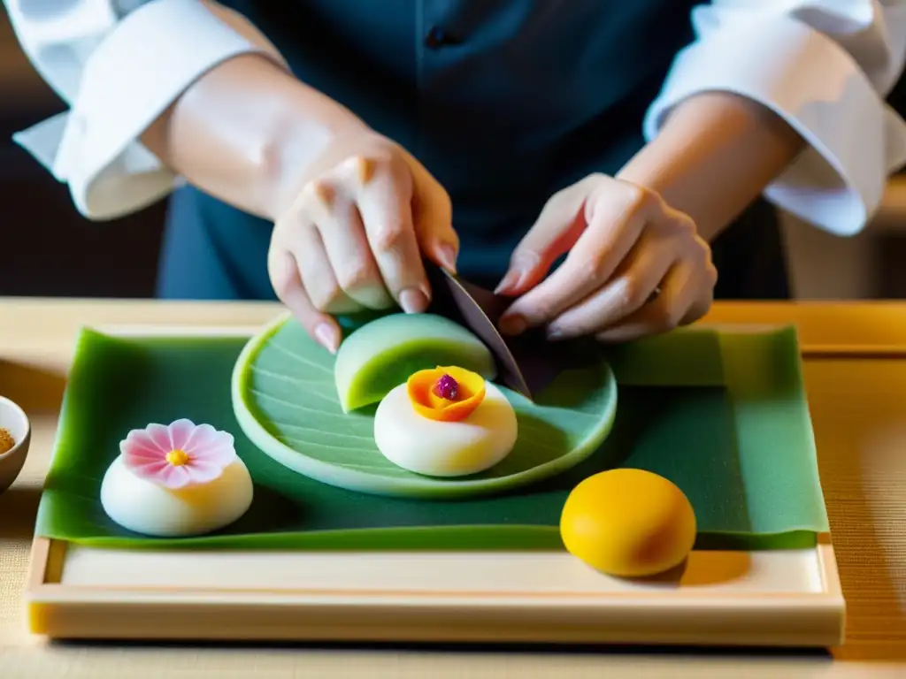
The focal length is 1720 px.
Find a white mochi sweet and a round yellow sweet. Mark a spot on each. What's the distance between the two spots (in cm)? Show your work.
White mochi sweet: pixel (177, 502), depth ≈ 70.9 cm
Round yellow sweet: pixel (629, 523), depth ≈ 69.3 cm
Difference in the image plane ≈ 18.5 cm
Depth difference = 70.9 - 69.3 = 1.6 cm
Distance = √(difference in the image plane² + depth difference²) = √(18.5² + 1.6²) = 18.6 cm
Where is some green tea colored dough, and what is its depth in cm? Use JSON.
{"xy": [403, 354], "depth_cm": 79.3}
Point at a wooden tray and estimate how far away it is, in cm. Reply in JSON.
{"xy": [425, 593], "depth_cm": 69.3}
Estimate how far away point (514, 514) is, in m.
0.740
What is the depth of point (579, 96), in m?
0.984
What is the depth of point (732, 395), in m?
0.828
